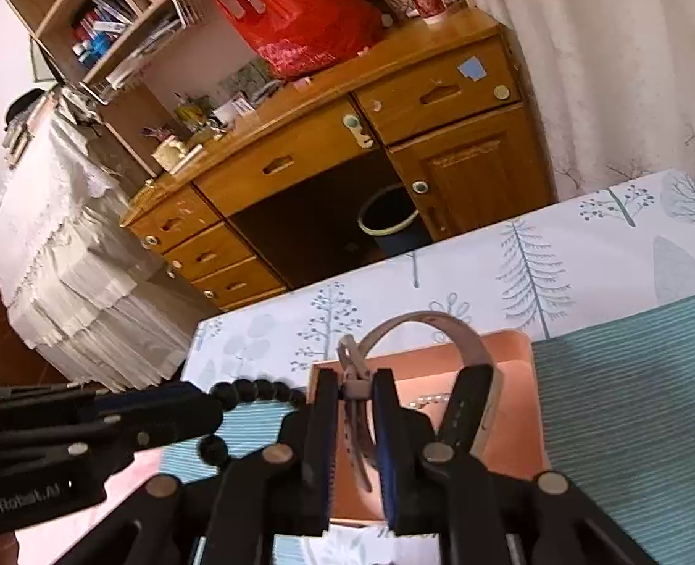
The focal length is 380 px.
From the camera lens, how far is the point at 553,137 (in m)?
0.610

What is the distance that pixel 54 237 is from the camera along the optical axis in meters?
1.137

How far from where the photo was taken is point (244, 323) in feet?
1.585

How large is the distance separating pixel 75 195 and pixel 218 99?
64.2 centimetres

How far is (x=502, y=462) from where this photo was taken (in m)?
0.212

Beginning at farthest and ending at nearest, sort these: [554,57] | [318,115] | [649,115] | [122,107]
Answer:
[122,107]
[318,115]
[554,57]
[649,115]

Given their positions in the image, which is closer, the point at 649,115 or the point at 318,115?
the point at 649,115

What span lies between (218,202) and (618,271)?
955mm

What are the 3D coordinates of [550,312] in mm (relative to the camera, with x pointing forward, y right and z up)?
(277, 166, -24)

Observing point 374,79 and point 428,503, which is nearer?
point 428,503

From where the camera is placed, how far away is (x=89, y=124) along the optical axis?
1017mm

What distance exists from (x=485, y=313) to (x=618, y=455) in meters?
0.167

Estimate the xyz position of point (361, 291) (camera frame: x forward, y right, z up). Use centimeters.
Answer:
(40.9, 1.5, -0.9)

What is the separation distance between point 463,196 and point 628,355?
729mm

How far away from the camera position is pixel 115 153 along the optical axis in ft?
3.685

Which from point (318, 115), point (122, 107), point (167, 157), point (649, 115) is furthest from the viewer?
point (122, 107)

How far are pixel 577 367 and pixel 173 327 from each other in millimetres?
1337

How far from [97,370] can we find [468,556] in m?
2.181

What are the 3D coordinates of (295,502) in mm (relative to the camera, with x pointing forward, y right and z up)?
(71, -11, -47)

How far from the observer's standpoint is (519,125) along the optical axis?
2.379 ft

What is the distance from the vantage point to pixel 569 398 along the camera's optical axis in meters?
0.228

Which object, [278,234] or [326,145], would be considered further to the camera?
[278,234]

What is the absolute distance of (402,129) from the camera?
2.552 feet
